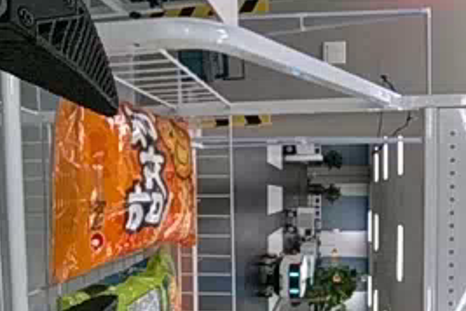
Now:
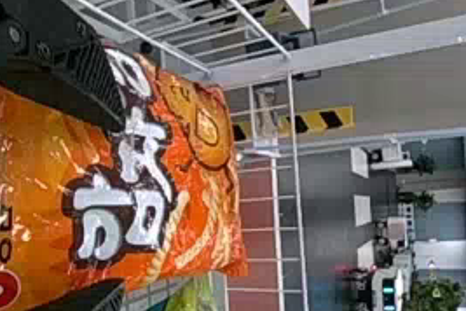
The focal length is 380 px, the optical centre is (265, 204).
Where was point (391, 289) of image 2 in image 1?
[297, 273]
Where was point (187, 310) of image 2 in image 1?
[162, 264]
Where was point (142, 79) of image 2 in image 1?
[152, 128]
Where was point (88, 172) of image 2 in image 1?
[133, 183]
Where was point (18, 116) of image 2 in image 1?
[109, 158]
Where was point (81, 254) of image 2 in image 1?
[126, 226]
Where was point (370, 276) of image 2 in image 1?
[279, 262]
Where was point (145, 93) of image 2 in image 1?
[155, 137]
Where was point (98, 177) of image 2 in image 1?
[137, 186]
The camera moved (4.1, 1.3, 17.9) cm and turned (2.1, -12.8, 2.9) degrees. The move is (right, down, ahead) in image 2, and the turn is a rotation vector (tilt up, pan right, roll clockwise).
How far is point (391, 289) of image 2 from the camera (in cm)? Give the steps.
In image 1: (297, 273)
Lens distortion: small
With the camera's turn undone = (297, 273) rotated by (-2.1, 12.8, -2.9) degrees = (390, 287)
Disparity in y = 287 - 289 = -2 px, too small to triangulate
Depth by eye ≈ 530.5 cm
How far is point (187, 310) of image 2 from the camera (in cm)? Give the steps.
In image 1: (162, 264)
Lens distortion: small
With the camera's turn undone = (162, 264) rotated by (-2.1, 12.8, -2.9) degrees = (252, 279)
Disparity in x = 252 - 187 = 65 px
Pixels from centre = 252 - 265 = -13 px
Depth = (focal length · move right - pixels from centre · move ahead) / disparity = (380 · 4.1 - (-13) · 17.9) / 65 = (1558 - (-232.7)) / 65 = 1790.7 / 65 = 27.5 cm
